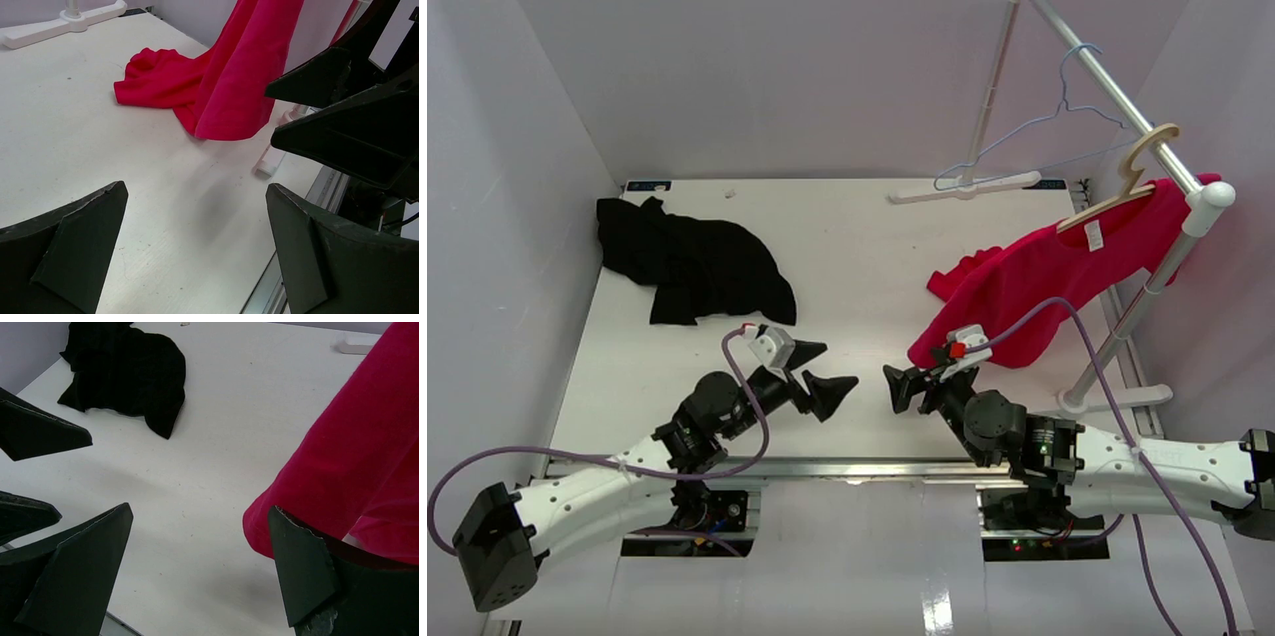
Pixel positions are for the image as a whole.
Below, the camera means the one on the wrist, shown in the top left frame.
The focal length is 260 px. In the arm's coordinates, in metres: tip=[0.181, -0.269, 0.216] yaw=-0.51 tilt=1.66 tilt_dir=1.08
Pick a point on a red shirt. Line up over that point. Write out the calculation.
Red shirt: at (229, 72)
Where the gripper would land: (153, 295)
Error right in the picture ≈ 0.029 m
Error up in the picture ≈ 0.151 m
Picture right, in the arm's axes = (cos(yaw), sin(yaw)) = (cos(-0.51), sin(-0.51)) = (0.873, -0.488)
Picture up, in the arm's axes = (-sin(yaw), cos(yaw)) = (0.488, 0.873)
Move = error right × picture right + error up × picture up = 0.029 × (0.873, -0.488) + 0.151 × (0.488, 0.873) = (0.099, 0.118) m
Goal = tip + move = (0.181, -0.269) + (0.099, 0.118) = (0.280, -0.151) m
Length of the move = √(0.099² + 0.118²) = 0.154 m
Lined up to begin with (within 0.02 m)? 0.154 ≥ 0.02, so no
